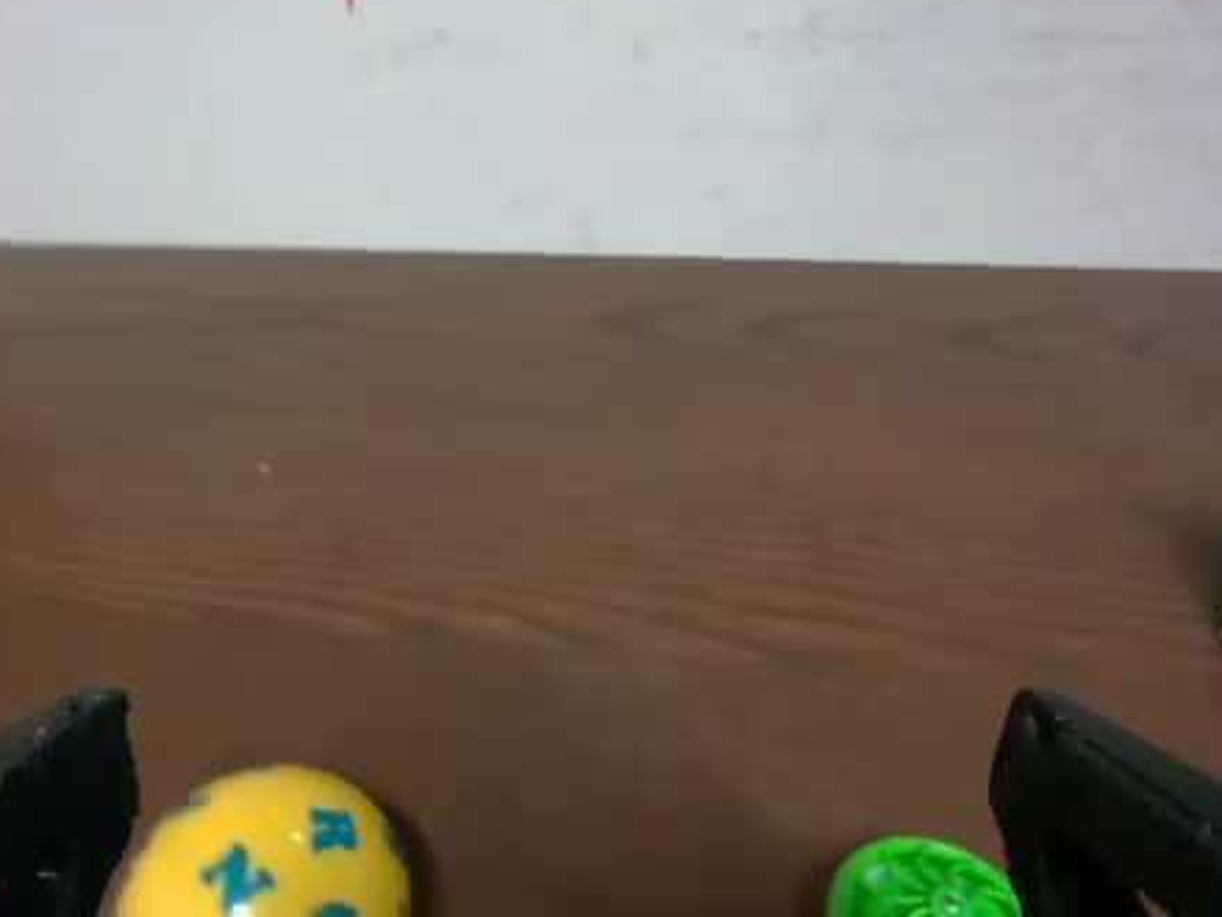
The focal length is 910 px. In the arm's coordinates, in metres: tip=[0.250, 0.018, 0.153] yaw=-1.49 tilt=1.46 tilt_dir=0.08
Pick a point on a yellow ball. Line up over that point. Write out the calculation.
Yellow ball: pixel (276, 848)
Spot straight below the gripper: below the picture
Error right in the picture ≈ -0.059 m
Error up in the picture ≈ 0.052 m
Picture right, in the arm's axes = (cos(yaw), sin(yaw)) = (cos(-1.49), sin(-1.49)) = (0.081, -0.997)
Picture up, in the arm's axes = (-sin(yaw), cos(yaw)) = (0.997, 0.081)
Move = error right · picture right + error up · picture up = -0.059 · (0.081, -0.997) + 0.052 · (0.997, 0.081) = (0.047, 0.063) m
Goal = tip + move = (0.250, 0.018) + (0.047, 0.063) = (0.297, 0.081) m
Distance to move = √(0.047² + 0.063²) = 0.079 m
Already lined up (within 0.02 m)? 0.079 ≥ 0.02, so no
